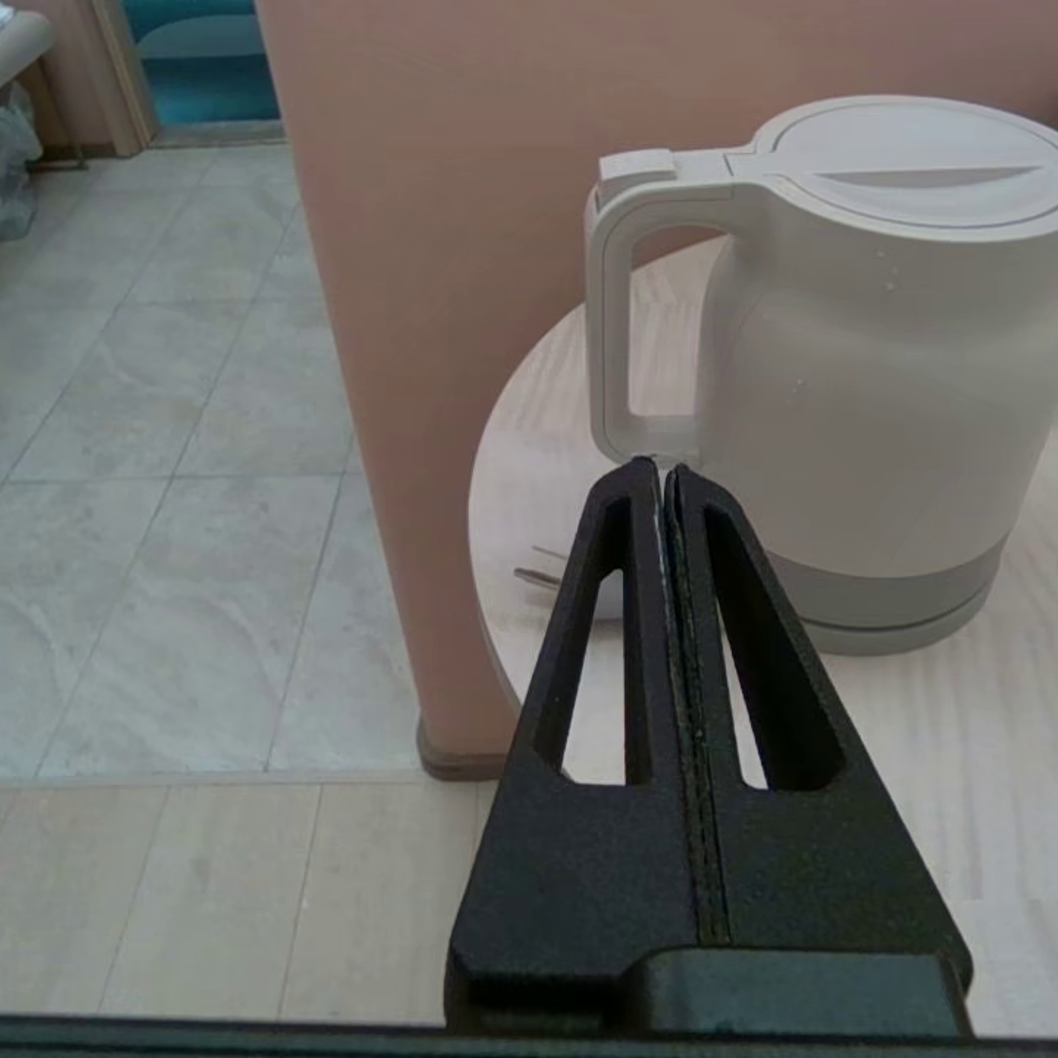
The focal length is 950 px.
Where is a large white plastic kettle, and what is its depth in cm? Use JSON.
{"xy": [904, 207], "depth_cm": 28.4}
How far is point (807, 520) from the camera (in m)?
0.346
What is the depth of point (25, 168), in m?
2.524
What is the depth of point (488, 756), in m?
1.182
